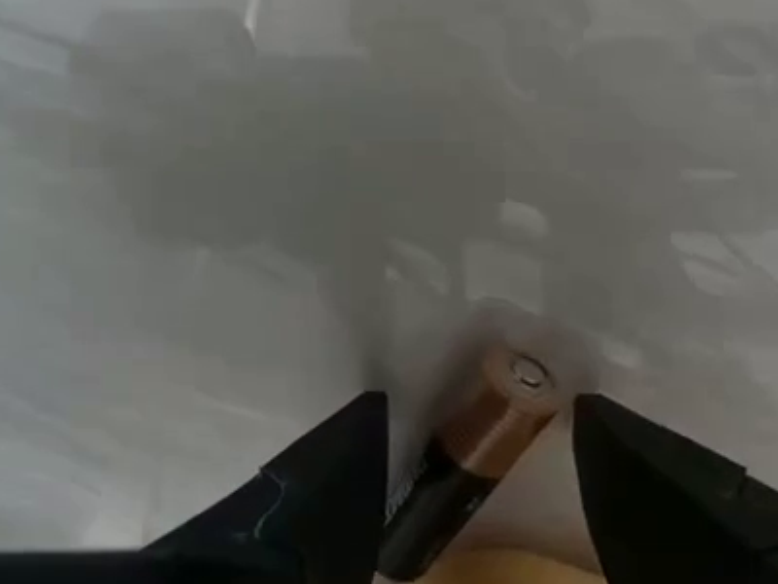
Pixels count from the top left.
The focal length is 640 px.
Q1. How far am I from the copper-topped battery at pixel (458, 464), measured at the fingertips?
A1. Around 10 mm, I'd say.

